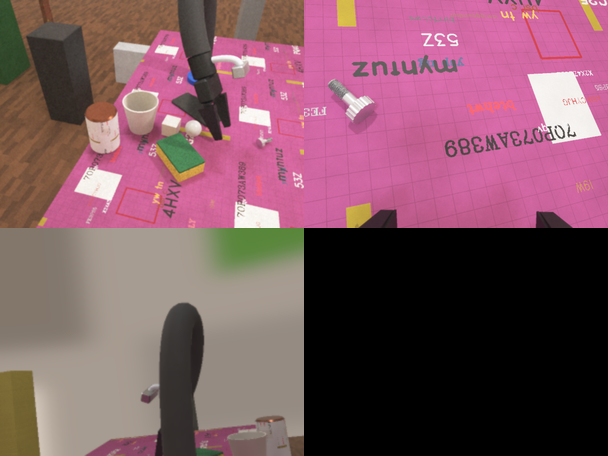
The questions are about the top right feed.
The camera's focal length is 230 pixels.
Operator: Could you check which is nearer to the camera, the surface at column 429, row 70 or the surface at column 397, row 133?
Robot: the surface at column 397, row 133
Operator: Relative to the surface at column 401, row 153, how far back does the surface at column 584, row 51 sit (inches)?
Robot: Around 4 inches, I think.
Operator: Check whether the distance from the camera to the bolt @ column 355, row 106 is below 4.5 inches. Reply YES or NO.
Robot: NO
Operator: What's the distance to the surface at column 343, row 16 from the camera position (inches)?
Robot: 9 inches or so.
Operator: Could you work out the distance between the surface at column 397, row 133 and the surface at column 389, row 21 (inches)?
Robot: Roughly 5 inches.
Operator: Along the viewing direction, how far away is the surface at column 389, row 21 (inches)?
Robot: The surface at column 389, row 21 sits about 10 inches away.
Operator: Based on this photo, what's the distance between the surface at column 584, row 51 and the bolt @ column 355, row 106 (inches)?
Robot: I get 12 inches.
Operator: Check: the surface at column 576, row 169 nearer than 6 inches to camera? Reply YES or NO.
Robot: NO
